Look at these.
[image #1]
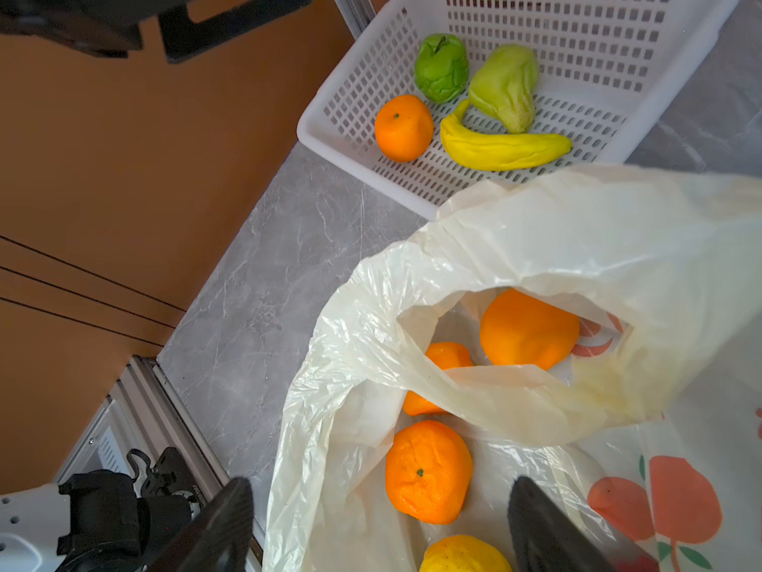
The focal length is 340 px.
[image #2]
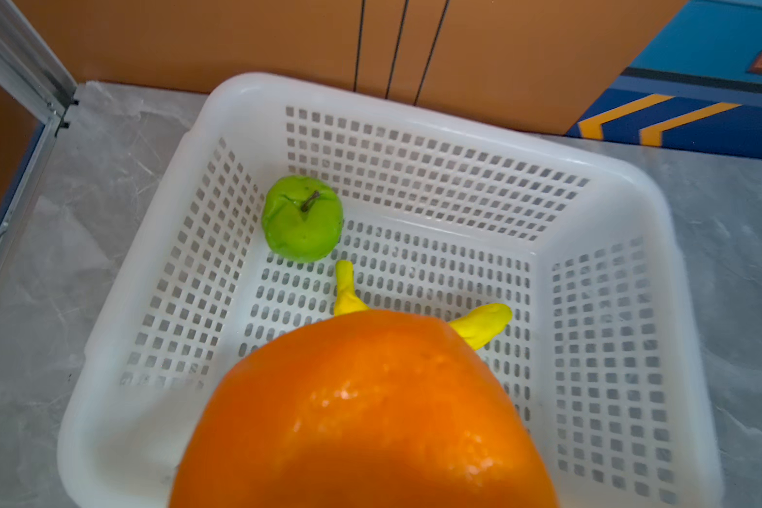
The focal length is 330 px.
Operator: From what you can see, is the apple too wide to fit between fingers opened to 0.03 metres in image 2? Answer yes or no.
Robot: yes
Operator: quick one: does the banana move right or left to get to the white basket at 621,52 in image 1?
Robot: right
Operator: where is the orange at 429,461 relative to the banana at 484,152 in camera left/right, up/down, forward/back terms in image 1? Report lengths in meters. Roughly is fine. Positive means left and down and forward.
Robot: (0.08, 0.27, -0.11)
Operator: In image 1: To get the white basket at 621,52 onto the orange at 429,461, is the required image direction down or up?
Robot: down
